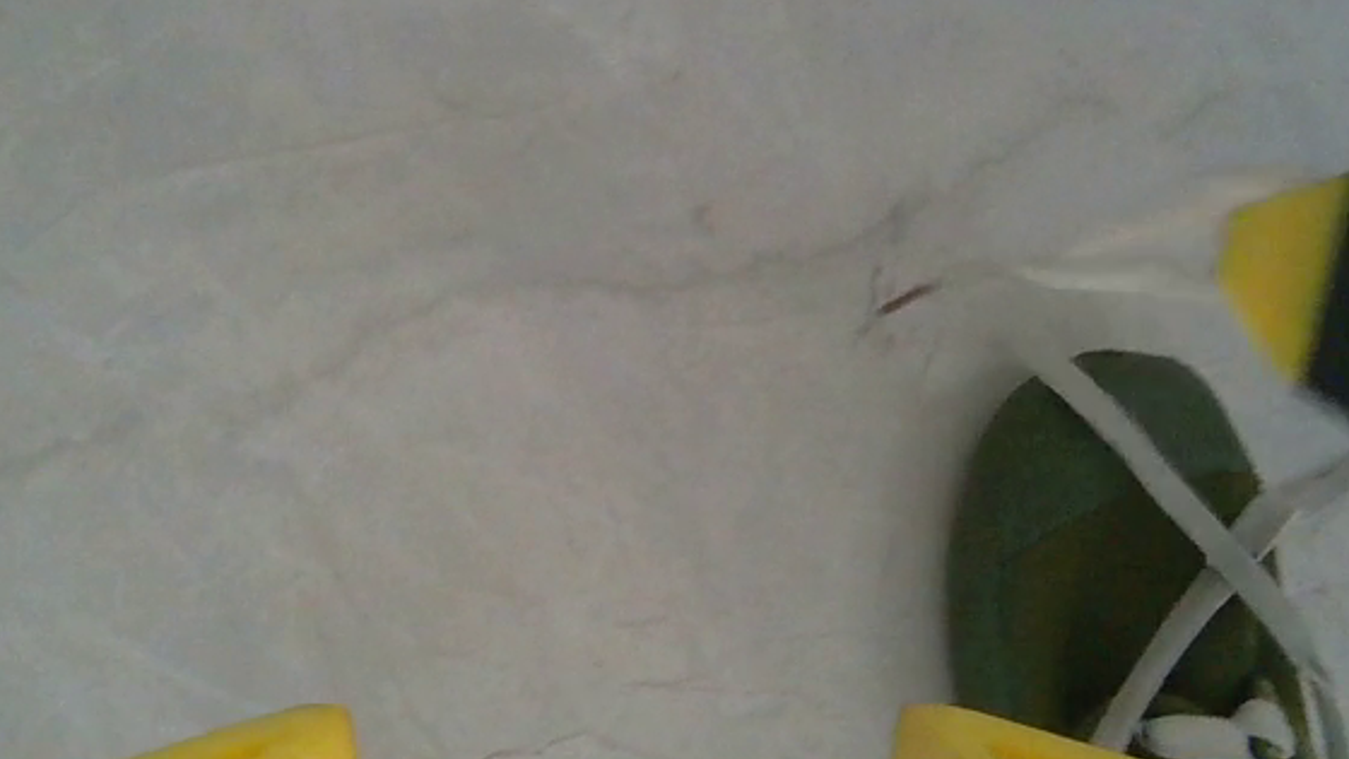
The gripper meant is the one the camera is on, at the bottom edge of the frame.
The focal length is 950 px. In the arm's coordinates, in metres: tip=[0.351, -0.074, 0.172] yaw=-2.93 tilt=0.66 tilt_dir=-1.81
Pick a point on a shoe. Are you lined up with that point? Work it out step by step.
Shoe: at (1077, 540)
Spot straight below the gripper: (431, 616)
Gap right in the image ≈ 0.163 m
Gap up in the image ≈ 0.016 m
Image right, in the arm's axes = (cos(yaw), sin(yaw)) = (cos(-2.93), sin(-2.93)) = (-0.978, -0.210)
Image up, in the arm's axes = (-sin(yaw), cos(yaw)) = (0.210, -0.978)
Move = gap right * image right + gap up * image up = 0.163 * (-0.978, -0.210) + 0.016 * (0.210, -0.978) = (-0.156, -0.050) m
New position = tip + move = (0.351, -0.074) + (-0.156, -0.050) = (0.195, -0.124) m
Distance to move = sqrt((-0.156)^2 + (-0.050)^2) = 0.164 m
Lined up (within 0.02 m)? 0.164 >= 0.02, so no
